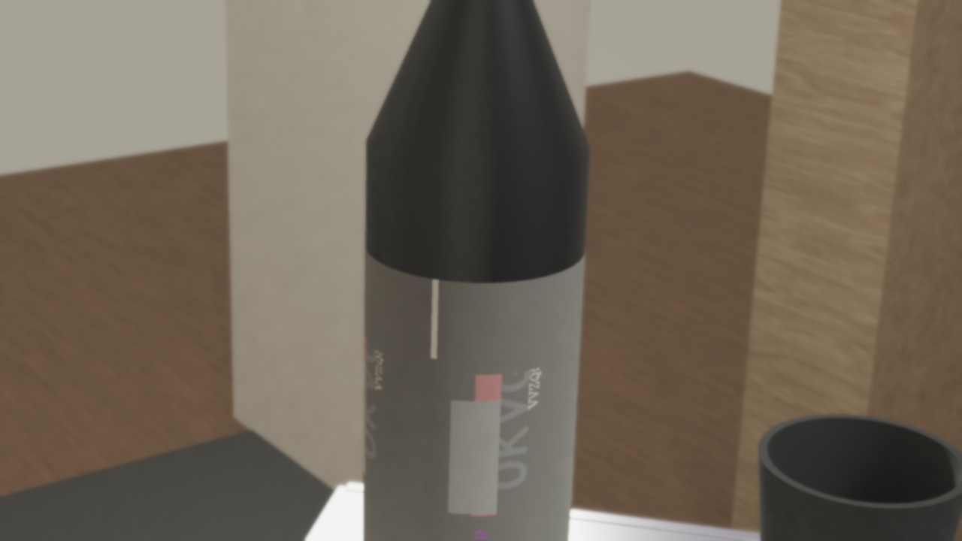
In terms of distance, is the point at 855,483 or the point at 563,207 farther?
the point at 855,483

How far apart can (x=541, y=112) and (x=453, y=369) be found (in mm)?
89

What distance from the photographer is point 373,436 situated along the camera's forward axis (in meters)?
0.57

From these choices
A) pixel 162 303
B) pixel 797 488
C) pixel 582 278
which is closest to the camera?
pixel 797 488

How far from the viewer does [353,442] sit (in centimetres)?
315.4

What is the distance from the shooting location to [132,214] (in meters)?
4.85

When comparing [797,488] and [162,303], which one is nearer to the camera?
[797,488]

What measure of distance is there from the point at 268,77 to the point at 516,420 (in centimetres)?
267.6

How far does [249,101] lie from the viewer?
10.645 ft

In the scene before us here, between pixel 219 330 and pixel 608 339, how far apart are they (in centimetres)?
95.2

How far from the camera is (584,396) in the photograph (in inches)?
146.81

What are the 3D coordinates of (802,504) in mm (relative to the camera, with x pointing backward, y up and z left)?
(-527, -75, -103)

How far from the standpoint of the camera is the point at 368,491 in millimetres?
586

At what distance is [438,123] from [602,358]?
11.271 ft

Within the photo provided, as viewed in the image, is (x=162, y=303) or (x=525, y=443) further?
(x=162, y=303)

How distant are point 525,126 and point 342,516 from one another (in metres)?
0.24

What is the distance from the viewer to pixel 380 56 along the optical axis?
283.4 cm

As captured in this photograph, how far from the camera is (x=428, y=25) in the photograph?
0.53 metres

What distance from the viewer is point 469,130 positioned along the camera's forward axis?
0.52m

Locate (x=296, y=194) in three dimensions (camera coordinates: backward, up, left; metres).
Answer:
(-3.159, 0.144, 0.353)

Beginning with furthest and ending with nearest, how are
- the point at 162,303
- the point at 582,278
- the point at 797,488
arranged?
the point at 162,303
the point at 582,278
the point at 797,488

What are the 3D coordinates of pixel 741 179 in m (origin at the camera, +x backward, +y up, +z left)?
(-5.386, 0.295, -0.849)

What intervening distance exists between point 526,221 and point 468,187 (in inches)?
0.89
